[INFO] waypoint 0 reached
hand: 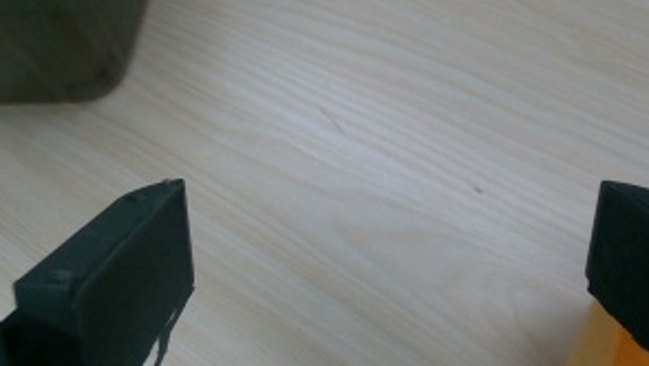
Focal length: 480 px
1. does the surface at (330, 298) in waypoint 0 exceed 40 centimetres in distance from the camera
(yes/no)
No
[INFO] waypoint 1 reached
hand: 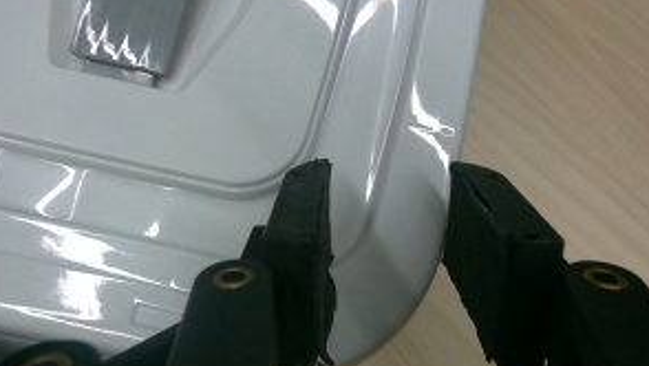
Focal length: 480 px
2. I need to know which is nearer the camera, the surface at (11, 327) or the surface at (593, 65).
surface at (11, 327)
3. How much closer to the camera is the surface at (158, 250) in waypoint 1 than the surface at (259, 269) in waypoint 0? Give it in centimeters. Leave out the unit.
11.2
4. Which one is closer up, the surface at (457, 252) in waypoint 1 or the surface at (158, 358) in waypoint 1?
surface at (158, 358) in waypoint 1
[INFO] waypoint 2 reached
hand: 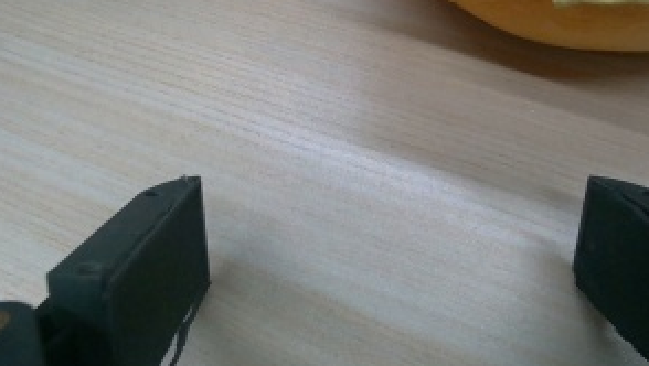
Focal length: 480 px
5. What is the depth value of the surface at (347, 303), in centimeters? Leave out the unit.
10.5
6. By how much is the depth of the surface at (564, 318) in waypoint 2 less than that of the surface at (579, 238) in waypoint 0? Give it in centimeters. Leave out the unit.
13.8
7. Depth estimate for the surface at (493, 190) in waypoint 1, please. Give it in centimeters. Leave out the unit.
8.8
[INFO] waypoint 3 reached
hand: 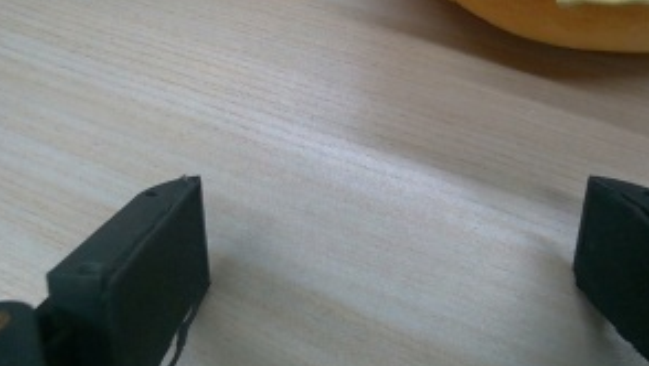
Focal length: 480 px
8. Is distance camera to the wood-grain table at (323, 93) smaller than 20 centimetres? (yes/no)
Yes
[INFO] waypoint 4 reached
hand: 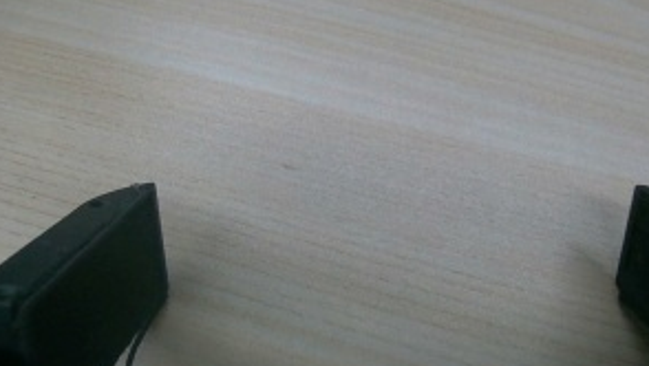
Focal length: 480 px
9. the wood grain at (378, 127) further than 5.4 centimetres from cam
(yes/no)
Yes
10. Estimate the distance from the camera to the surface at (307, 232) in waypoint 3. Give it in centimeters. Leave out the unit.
11.2
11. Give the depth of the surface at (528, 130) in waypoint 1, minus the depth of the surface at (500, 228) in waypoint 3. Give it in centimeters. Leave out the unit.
15.2
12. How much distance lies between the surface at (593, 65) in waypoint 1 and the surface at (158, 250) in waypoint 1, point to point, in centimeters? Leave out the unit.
26.4
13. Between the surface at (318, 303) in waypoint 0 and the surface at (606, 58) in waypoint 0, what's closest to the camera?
surface at (318, 303) in waypoint 0
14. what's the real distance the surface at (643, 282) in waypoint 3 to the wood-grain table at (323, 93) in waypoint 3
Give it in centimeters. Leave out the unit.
8.5
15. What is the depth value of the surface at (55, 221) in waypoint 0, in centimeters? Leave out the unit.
25.9
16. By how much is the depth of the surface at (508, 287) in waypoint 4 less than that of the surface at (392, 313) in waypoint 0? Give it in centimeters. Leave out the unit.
12.8
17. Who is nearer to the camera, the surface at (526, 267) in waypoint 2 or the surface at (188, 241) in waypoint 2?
surface at (188, 241) in waypoint 2
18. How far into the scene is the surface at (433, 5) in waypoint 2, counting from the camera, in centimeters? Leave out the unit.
14.3
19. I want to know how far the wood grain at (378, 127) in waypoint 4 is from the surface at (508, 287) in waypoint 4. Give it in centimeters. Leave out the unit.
4.7
